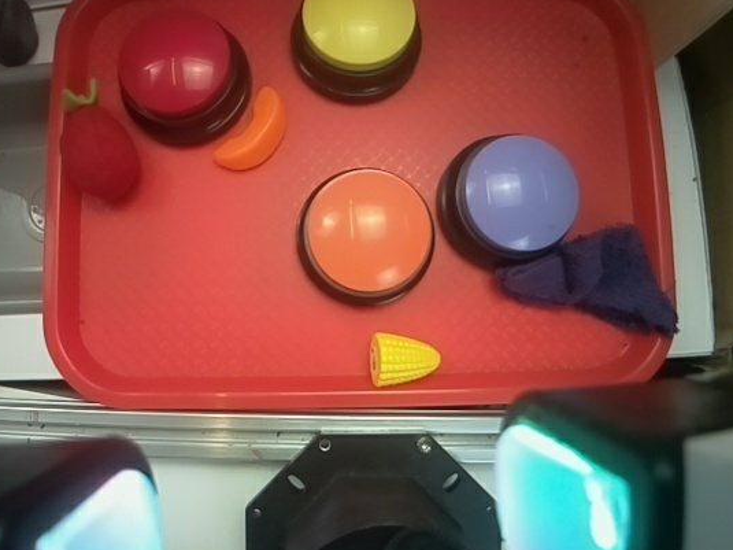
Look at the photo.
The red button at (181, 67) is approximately 73 mm in width.
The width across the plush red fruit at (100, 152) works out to 45 mm.
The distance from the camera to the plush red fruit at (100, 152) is 258 mm.
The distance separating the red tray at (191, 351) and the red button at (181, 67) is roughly 173 mm.
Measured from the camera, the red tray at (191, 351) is 288 mm away.
